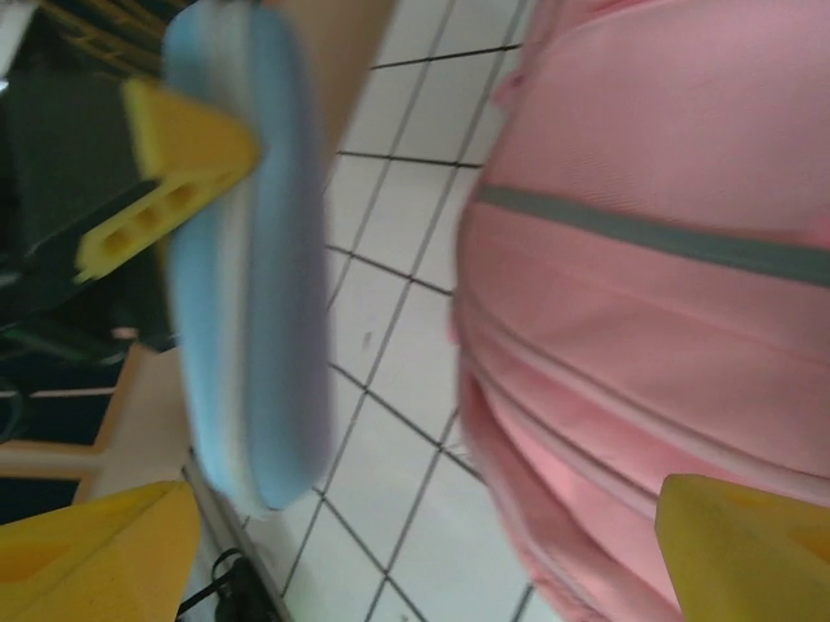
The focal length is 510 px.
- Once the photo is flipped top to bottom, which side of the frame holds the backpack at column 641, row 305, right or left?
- right
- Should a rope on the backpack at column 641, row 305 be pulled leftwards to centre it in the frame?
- yes
